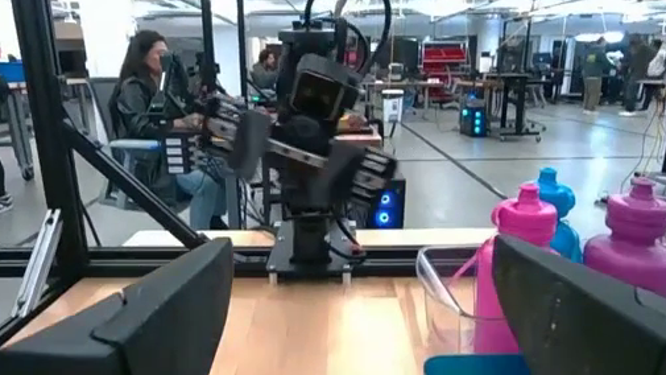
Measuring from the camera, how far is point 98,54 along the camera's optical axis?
4.67 metres

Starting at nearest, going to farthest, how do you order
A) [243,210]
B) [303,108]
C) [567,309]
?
[567,309] → [303,108] → [243,210]

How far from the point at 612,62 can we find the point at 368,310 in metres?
6.33

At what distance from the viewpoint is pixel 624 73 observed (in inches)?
215.57

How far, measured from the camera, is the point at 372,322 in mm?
526

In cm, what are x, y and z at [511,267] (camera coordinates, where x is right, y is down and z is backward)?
(4.1, 1.8, -9.8)

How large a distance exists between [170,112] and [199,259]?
203.4 centimetres

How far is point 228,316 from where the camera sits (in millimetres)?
539

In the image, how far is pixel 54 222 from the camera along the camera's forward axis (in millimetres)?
598

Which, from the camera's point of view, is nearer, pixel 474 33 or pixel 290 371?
pixel 290 371

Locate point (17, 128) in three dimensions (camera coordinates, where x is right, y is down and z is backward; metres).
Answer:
(-2.999, -0.559, -3.991)

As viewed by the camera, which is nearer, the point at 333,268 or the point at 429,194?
the point at 333,268

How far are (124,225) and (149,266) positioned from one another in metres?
2.64

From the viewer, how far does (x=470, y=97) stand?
18.684 ft

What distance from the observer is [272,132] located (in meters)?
0.40

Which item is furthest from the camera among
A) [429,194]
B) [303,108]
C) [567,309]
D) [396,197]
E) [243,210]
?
[429,194]

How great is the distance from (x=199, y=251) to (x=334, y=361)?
40.2 centimetres

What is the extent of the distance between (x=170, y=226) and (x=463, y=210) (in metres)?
2.92

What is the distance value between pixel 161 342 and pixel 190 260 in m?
0.02

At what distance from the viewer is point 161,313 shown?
0.07 m

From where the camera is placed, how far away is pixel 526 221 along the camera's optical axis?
36.1 centimetres

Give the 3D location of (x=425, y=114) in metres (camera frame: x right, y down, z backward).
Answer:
(1.283, -1.023, -5.989)

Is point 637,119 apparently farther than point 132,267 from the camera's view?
Yes
